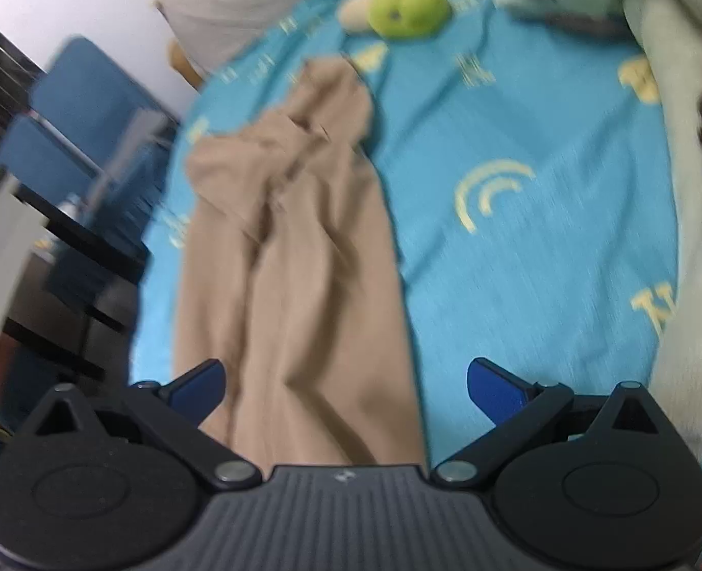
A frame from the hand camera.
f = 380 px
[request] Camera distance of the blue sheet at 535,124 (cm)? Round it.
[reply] Around 29 cm.
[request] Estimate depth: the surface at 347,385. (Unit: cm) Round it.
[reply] Maybe 23 cm.
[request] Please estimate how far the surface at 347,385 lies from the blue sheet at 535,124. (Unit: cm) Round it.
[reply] 27 cm or so.
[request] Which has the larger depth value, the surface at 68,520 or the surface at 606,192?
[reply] Probably the surface at 606,192.
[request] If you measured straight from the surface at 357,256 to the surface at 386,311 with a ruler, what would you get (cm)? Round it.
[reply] approx 5 cm
